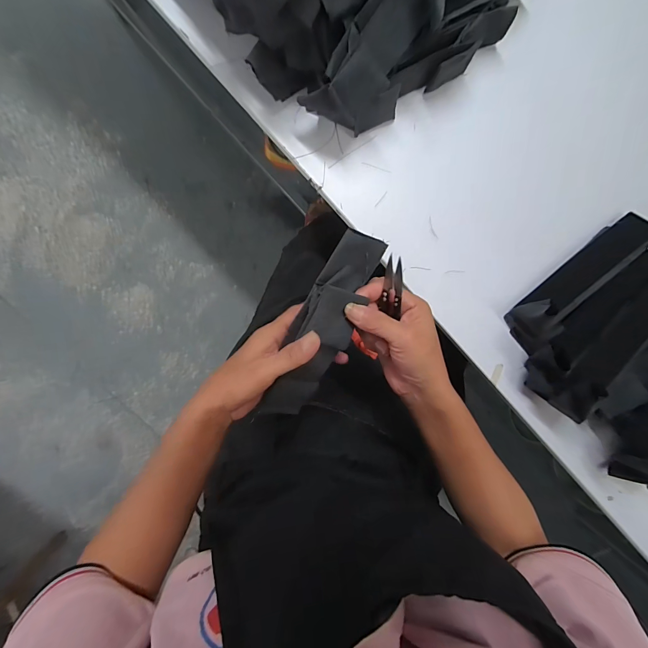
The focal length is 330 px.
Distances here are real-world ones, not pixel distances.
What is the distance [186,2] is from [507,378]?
580 millimetres

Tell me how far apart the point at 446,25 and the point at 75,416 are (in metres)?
1.503

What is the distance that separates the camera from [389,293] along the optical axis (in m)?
0.280

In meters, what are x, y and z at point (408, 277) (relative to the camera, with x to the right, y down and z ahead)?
(0.104, -0.056, 0.402)

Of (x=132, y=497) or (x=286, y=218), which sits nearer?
(x=132, y=497)

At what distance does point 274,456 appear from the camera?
0.361m

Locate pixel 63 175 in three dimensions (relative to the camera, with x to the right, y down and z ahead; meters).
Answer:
(-0.866, -0.494, 1.094)

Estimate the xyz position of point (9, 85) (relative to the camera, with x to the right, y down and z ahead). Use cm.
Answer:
(-101.3, -76.8, 106.1)

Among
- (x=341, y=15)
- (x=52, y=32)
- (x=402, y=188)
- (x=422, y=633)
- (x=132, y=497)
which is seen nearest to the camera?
(x=422, y=633)

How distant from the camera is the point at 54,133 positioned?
3.575 feet

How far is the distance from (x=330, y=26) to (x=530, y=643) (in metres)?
0.486

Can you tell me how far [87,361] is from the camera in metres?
1.184

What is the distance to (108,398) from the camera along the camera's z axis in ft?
3.941

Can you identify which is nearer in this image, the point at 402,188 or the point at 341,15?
the point at 341,15

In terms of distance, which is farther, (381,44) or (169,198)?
(169,198)

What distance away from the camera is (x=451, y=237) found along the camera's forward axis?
1.333 feet

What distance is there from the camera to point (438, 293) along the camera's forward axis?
1.345ft

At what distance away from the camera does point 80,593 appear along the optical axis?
0.224 metres

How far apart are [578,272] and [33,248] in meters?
1.507

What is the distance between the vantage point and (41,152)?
1.086 metres

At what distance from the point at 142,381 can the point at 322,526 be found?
1.169m

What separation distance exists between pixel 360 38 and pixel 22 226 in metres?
1.332

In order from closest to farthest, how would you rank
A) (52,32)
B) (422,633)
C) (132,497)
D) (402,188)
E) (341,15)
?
1. (422,633)
2. (132,497)
3. (341,15)
4. (402,188)
5. (52,32)
